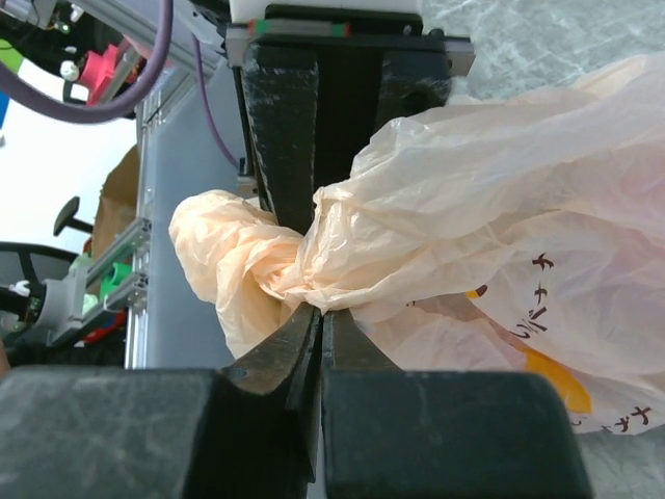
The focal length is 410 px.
Comparing point (378,209) with point (171,417), the nearer to the camera is point (171,417).
Comparing point (116,300) with point (443,340), the nearer to the camera is point (443,340).
Comparing point (120,307) with point (294,351), the nearer to the camera is point (294,351).
Point (294,351) lies at a distance from point (443,340) of about 0.090 m.
The camera depth at point (91,310) is 0.846 m.
The direct distance between point (120,307) and point (378,209) works out to 0.807 m.
